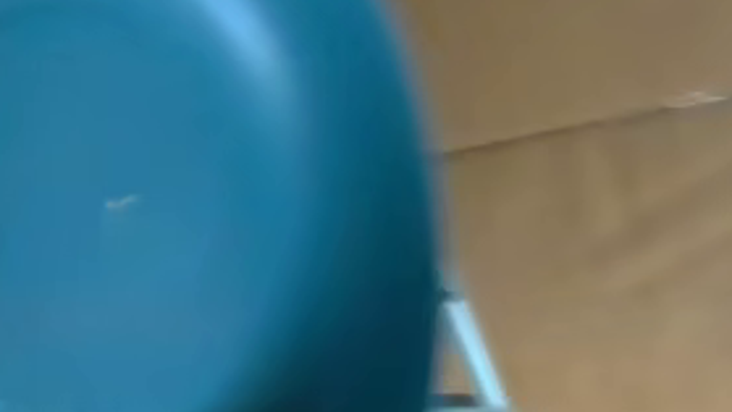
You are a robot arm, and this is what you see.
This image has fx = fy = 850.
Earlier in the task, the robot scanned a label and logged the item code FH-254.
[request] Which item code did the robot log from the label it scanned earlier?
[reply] The robot logged the item code FH-254.
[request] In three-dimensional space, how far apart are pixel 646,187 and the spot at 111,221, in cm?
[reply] That's roughly 31.7 centimetres.
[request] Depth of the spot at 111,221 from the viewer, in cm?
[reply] 22.9 centimetres from the camera.
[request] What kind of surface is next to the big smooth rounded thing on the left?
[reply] a brown surface with a dark line
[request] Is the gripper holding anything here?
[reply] No gripper fingers are clearly visible, so I can't see it holding anything.
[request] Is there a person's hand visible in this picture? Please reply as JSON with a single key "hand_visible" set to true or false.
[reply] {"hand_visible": false}
